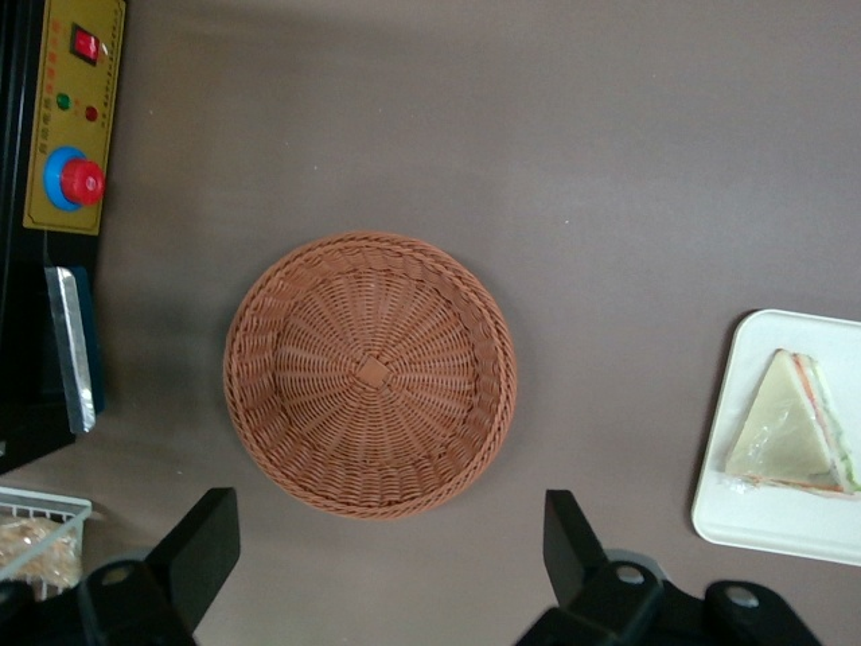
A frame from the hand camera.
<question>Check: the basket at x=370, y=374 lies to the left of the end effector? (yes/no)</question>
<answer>Yes.</answer>
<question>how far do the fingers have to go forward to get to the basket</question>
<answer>About 38.8 centimeters.</answer>
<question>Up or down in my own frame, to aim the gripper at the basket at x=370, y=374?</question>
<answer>Down.</answer>
